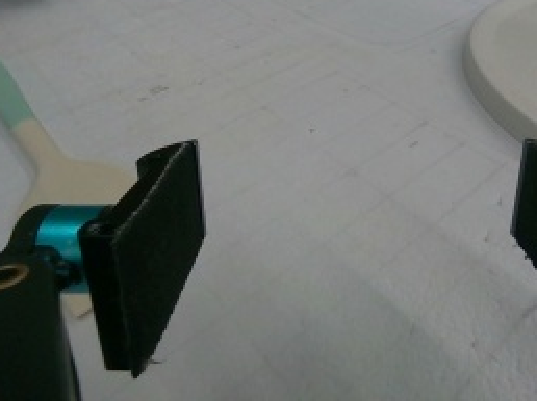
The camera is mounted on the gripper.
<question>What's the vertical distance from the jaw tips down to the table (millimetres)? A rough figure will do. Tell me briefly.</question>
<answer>The fingertips are 46 mm off the table.</answer>
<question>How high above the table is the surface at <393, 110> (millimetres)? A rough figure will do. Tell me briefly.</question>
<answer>Measured up from the table, the surface at <393, 110> is at 0 mm.</answer>
